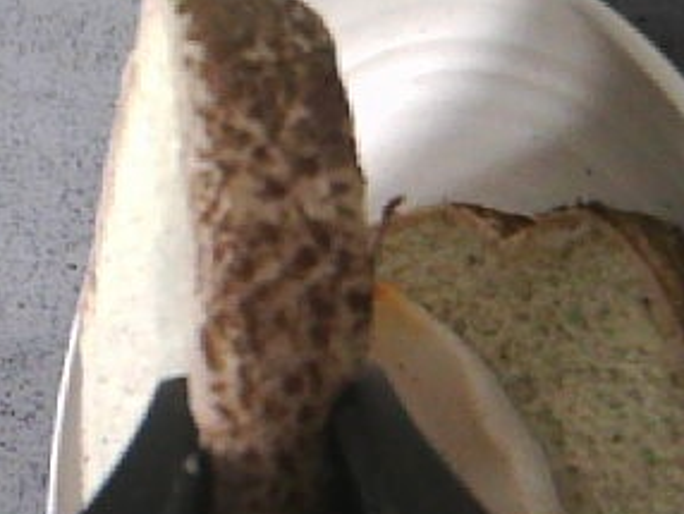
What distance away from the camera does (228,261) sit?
9.9 centimetres

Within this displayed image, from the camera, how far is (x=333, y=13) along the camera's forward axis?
0.744ft

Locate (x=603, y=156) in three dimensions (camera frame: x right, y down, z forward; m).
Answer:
(0.041, -0.016, 0.190)

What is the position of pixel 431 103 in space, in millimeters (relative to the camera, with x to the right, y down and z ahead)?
(17, -29, 224)

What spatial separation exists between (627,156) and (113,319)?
0.081 m

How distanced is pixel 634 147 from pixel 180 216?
9.3cm

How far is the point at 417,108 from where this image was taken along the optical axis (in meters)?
0.227

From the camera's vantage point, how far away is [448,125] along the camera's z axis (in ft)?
0.733

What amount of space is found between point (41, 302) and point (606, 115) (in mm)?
223

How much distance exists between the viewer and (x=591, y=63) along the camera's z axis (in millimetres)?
177

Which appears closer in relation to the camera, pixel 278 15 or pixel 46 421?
pixel 278 15

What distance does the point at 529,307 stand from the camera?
180 millimetres

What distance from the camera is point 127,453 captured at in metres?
0.098

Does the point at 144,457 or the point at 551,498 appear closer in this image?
the point at 144,457

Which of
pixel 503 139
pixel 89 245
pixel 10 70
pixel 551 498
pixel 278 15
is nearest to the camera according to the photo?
pixel 278 15

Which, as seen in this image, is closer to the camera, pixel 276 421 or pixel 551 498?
pixel 276 421

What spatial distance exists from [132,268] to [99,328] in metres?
0.018

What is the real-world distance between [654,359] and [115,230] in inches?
2.94

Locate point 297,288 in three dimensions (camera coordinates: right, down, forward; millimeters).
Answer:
(-4, 3, 99)

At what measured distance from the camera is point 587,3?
167 millimetres

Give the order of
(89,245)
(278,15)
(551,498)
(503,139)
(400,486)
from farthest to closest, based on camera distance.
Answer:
(89,245) → (503,139) → (551,498) → (278,15) → (400,486)

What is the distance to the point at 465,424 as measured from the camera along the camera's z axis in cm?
18.1

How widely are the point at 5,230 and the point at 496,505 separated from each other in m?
0.255
